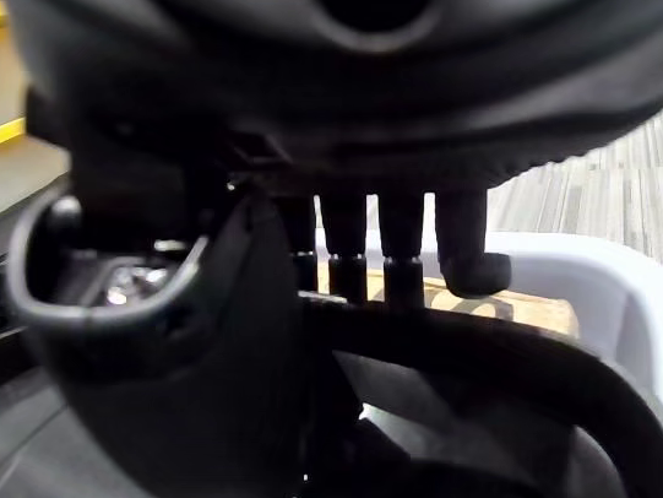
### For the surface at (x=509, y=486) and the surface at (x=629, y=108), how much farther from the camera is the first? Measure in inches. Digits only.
1.6

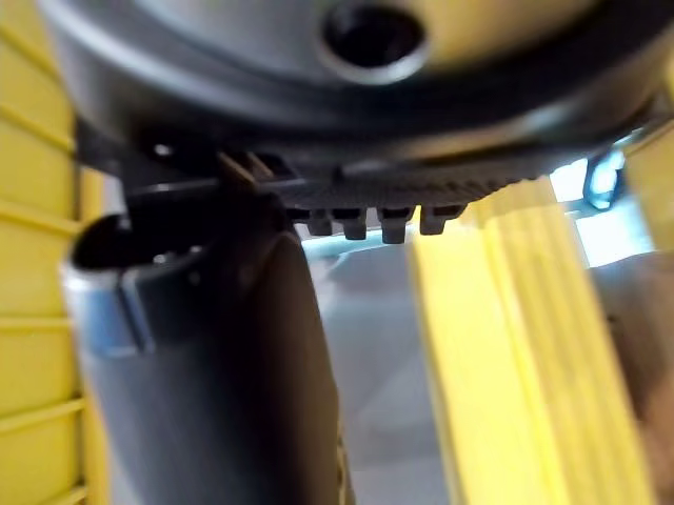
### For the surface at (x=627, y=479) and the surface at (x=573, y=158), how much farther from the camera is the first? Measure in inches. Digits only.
1.2

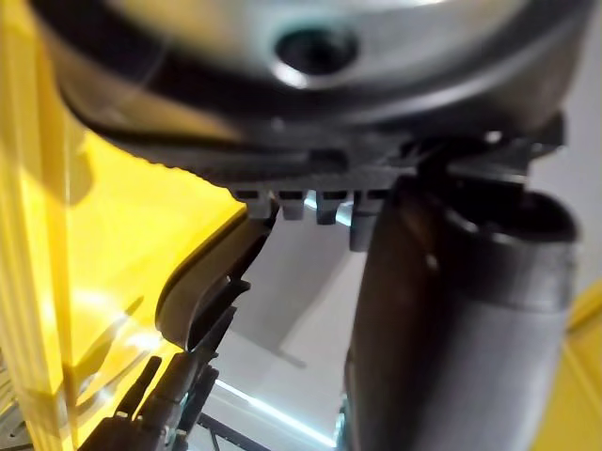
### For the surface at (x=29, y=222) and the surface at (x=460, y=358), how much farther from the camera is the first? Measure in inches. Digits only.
2.6

